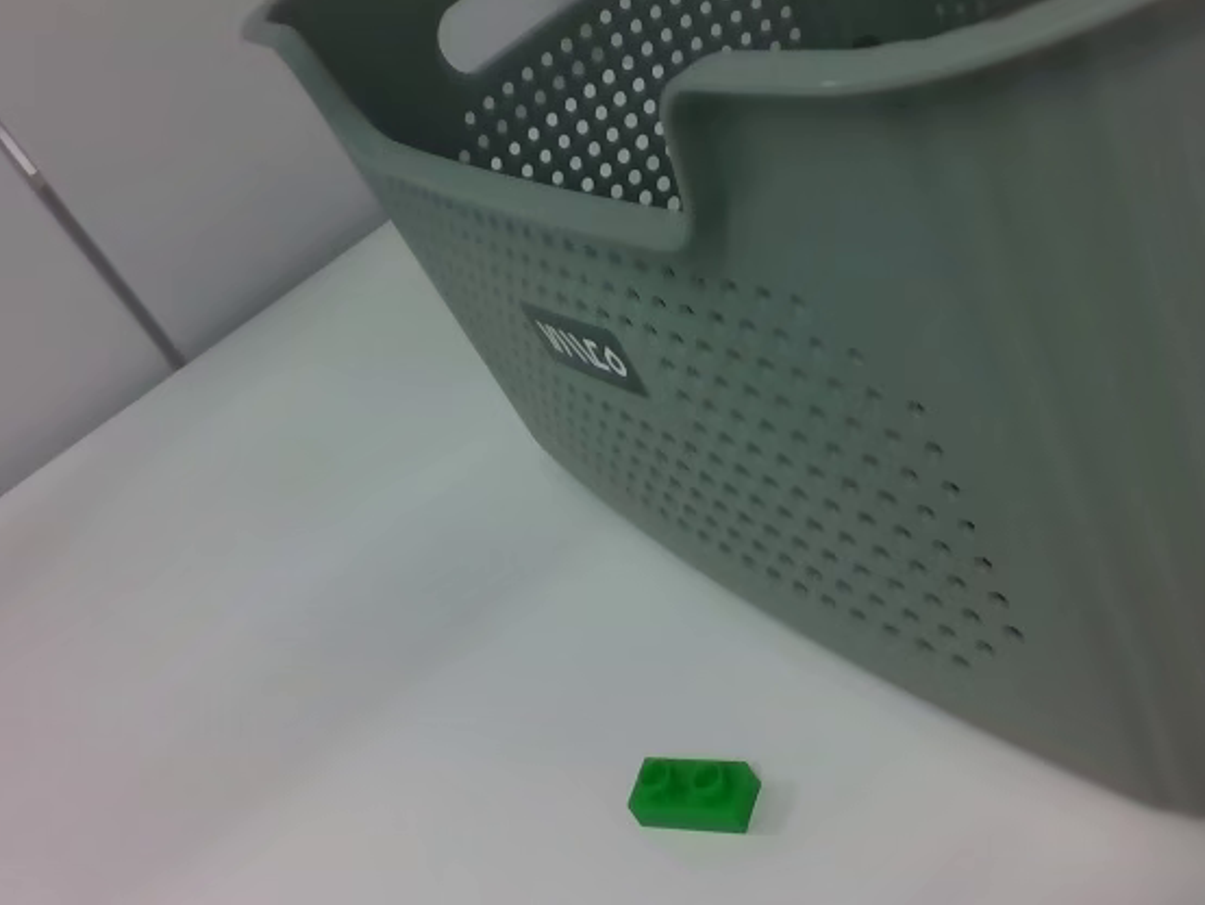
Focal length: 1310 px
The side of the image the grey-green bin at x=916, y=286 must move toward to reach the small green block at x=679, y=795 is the left.
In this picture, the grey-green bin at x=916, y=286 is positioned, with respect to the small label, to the right.
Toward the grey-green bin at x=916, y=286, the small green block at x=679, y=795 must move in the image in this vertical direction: up.
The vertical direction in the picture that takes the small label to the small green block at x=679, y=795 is down.
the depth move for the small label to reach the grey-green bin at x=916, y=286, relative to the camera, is closer
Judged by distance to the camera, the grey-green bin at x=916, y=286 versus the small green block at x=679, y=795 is closer.
